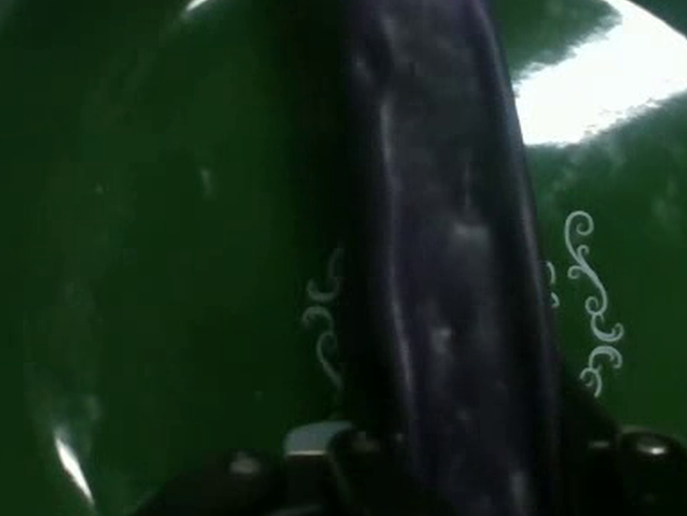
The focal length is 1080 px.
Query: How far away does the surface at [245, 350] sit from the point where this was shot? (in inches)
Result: about 8.7 inches
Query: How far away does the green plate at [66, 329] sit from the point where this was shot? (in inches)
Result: about 8.5 inches
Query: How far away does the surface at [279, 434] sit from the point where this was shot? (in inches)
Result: about 8.6 inches
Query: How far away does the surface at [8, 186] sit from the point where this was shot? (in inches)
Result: about 8.3 inches
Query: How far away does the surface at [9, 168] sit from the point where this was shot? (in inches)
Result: about 8.4 inches
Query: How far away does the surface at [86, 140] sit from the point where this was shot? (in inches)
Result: about 8.8 inches
